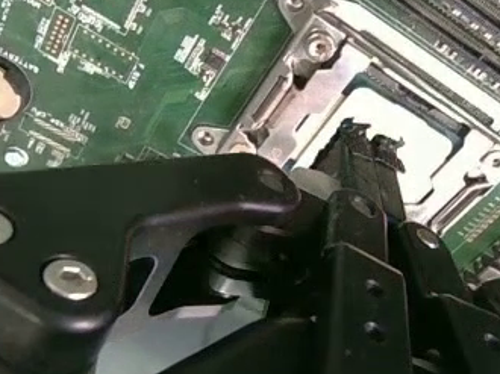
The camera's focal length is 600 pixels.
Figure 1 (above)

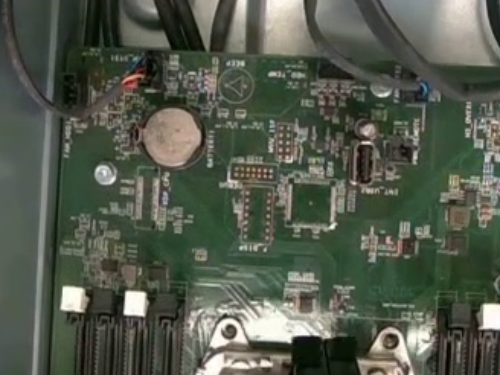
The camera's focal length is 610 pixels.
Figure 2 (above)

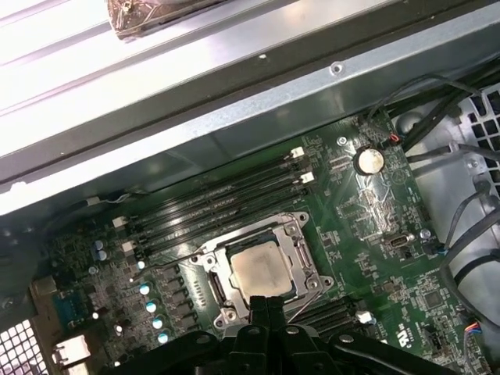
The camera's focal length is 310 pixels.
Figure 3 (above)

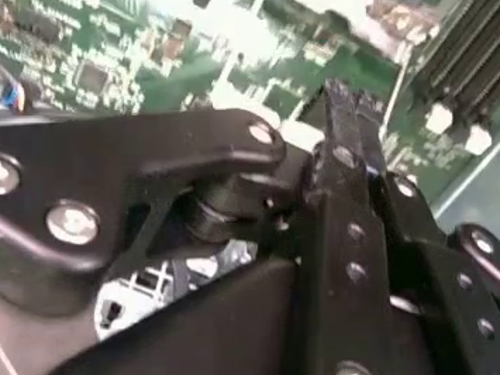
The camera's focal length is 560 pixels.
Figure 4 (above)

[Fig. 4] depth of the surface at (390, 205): 11.6 centimeters
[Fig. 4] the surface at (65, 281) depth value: 6.8 centimeters
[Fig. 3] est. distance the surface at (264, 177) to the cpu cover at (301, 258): 7.1 centimeters
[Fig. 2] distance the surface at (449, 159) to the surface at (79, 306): 13.2 centimeters
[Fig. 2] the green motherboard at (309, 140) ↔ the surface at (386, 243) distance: 4.4 centimeters
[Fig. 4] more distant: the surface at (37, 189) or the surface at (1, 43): The surface at (1, 43)
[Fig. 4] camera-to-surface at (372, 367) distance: 6.7 centimeters
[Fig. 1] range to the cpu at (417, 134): 18.4 centimeters
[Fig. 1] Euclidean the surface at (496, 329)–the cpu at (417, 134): 10.0 centimeters
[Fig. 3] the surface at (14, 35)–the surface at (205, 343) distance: 33.0 centimeters
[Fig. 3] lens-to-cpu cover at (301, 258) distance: 24.4 centimeters
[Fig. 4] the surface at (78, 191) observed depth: 7.7 centimeters
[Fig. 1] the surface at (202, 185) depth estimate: 10.0 centimeters
